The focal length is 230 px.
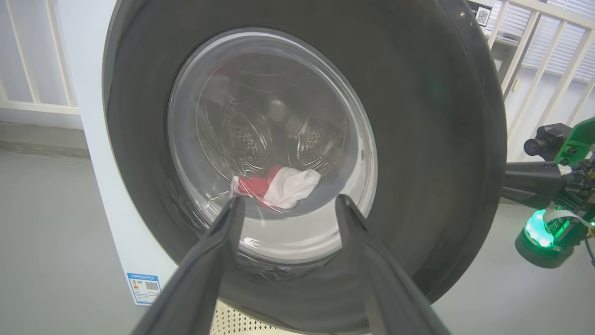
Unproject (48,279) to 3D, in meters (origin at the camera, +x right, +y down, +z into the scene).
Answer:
(-0.702, 0.280, 0.598)

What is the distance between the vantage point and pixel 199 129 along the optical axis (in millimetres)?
407

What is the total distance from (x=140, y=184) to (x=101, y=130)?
0.102 meters

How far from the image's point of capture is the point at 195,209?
0.423m

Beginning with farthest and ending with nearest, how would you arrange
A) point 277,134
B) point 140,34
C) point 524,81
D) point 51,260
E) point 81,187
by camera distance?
point 524,81
point 81,187
point 51,260
point 277,134
point 140,34

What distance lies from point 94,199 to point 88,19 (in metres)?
0.934

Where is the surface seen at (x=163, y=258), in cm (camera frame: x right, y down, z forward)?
(-28.9, 17.0, 48.2)

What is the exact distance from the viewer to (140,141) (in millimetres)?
344

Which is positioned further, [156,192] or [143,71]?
[156,192]

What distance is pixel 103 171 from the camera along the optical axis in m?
0.382

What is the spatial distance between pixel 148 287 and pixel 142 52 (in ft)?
1.644

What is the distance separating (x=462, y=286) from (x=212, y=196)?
0.895 m

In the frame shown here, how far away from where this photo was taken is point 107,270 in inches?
25.94

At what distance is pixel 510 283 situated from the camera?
832 millimetres

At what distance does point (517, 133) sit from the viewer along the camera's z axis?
1508 mm

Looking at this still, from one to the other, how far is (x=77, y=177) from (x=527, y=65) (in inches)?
102.91

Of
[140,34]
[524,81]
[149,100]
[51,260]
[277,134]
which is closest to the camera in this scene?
[140,34]

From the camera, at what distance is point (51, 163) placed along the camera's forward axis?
3.778 ft

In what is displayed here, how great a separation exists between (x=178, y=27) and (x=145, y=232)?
373 mm

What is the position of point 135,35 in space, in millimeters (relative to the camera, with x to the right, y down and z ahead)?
(-204, -181, 275)

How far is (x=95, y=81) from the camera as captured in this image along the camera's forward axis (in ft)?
1.046

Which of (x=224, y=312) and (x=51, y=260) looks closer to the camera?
(x=224, y=312)

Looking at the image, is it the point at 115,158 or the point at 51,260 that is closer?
the point at 115,158
